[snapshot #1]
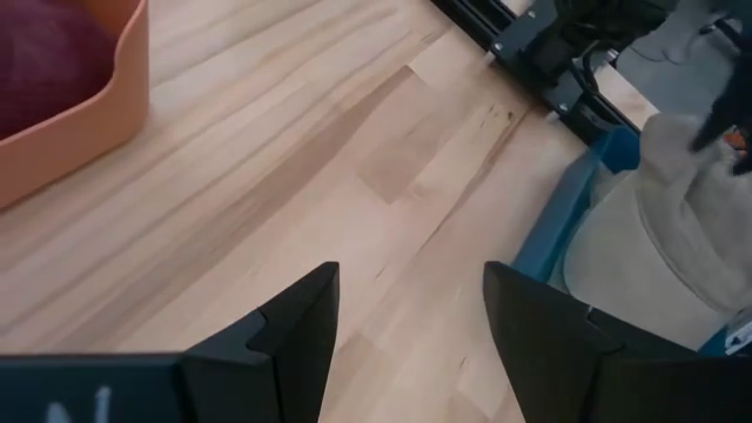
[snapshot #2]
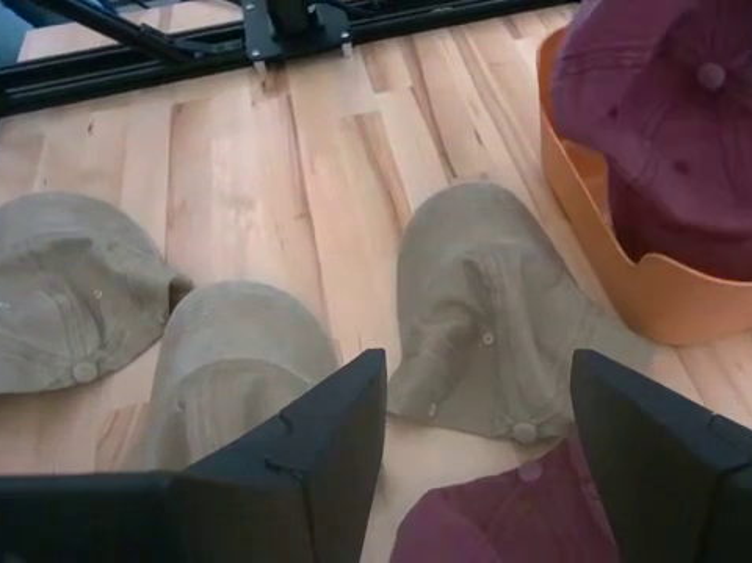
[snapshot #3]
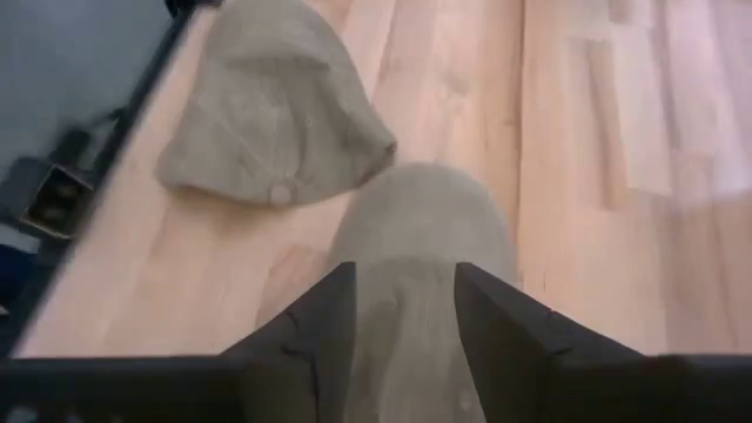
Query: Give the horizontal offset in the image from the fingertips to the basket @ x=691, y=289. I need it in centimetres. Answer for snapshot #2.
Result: Right: 14.4 centimetres
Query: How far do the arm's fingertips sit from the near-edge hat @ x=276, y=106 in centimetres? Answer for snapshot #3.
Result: 23.4 centimetres
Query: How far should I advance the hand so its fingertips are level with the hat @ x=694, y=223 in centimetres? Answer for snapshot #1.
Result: 21.0 centimetres
